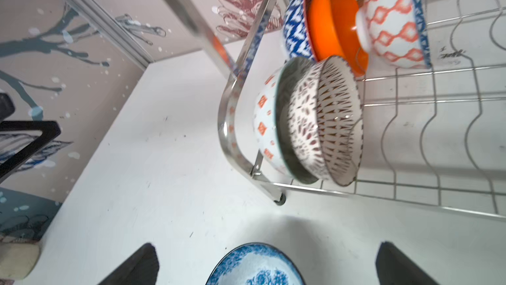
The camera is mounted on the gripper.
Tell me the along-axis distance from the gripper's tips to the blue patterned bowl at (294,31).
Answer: about 0.203 m
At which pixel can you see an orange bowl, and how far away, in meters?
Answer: (332,17), 0.222 m
